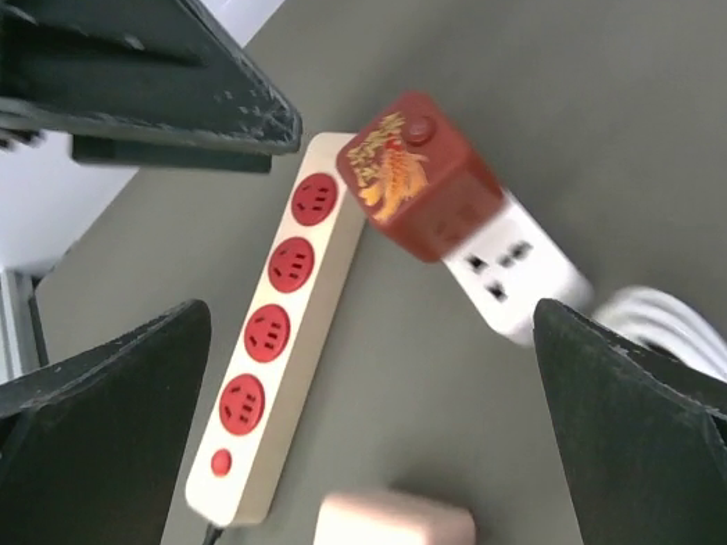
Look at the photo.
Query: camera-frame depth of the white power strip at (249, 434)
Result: That's 12.6 in.
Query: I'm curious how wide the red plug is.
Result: Around 2.9 in, I'd say.
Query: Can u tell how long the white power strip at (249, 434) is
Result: About 9.7 in, I think.
